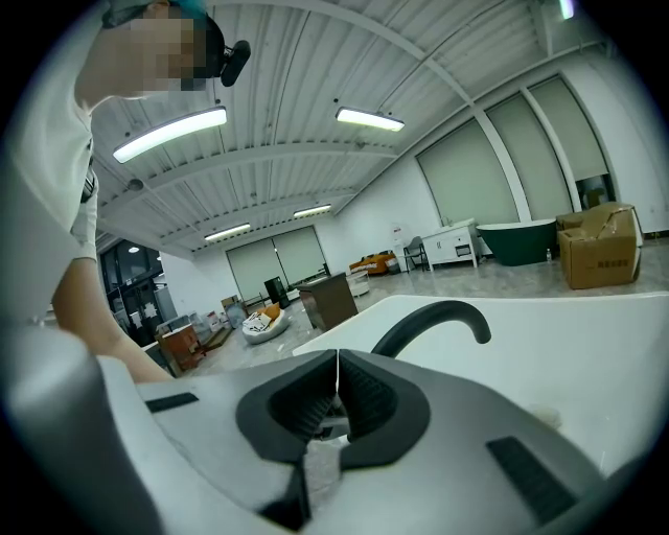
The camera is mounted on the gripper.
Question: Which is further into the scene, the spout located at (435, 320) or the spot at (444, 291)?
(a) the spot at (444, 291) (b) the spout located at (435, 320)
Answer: a

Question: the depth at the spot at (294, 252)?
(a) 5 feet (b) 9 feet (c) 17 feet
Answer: c

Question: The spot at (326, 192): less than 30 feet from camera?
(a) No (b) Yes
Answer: b

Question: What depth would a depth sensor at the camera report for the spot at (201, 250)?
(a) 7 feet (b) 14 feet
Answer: b

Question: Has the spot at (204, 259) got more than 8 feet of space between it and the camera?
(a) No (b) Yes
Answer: b

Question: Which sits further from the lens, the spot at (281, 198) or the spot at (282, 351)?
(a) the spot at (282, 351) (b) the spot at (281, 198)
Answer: b

